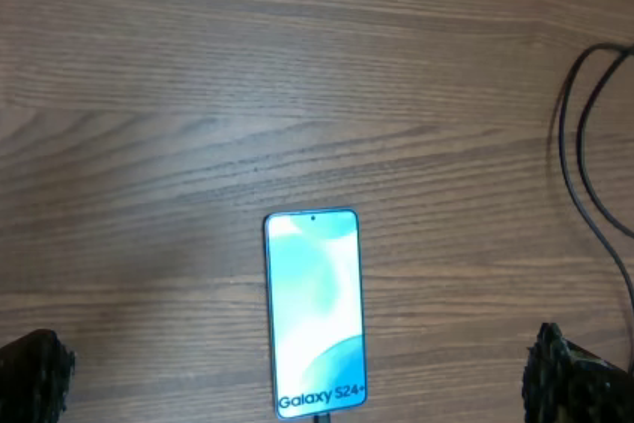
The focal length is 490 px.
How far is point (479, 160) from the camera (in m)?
0.432
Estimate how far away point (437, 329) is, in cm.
41.7
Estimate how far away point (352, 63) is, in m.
0.397
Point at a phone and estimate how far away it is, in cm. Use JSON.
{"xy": [313, 259], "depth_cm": 37.5}
